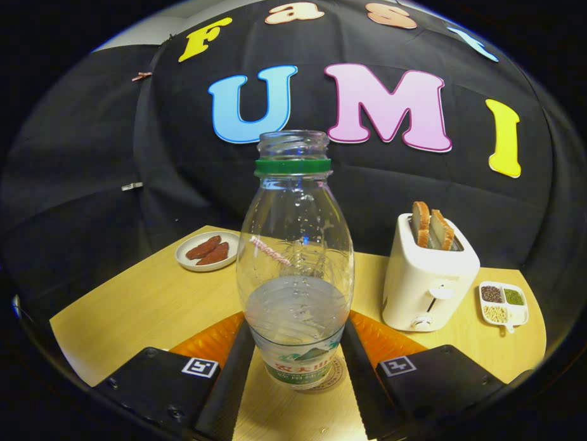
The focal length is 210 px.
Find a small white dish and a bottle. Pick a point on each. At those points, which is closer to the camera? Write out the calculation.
Small white dish: at (230, 237), depth ≈ 60.9 cm
Bottle: at (295, 247), depth ≈ 8.4 cm
Depths: 8.4 < 60.9
Answer: bottle
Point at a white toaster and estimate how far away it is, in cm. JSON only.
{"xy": [430, 274], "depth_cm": 21.4}
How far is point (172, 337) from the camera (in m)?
0.27
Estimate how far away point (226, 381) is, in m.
0.06
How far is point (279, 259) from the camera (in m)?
0.09
